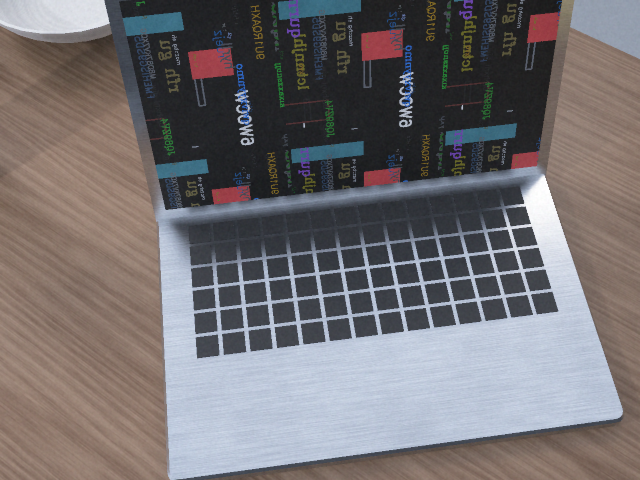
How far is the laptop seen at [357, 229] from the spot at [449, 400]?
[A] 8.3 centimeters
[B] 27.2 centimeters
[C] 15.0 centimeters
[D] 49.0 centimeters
[C]
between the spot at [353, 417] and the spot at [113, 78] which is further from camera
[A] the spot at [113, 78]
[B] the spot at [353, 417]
[A]
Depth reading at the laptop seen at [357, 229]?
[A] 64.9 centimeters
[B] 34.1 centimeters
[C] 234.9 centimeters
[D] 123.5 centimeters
[A]
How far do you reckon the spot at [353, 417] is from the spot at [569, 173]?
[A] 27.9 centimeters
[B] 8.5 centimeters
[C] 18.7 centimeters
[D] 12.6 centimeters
[A]
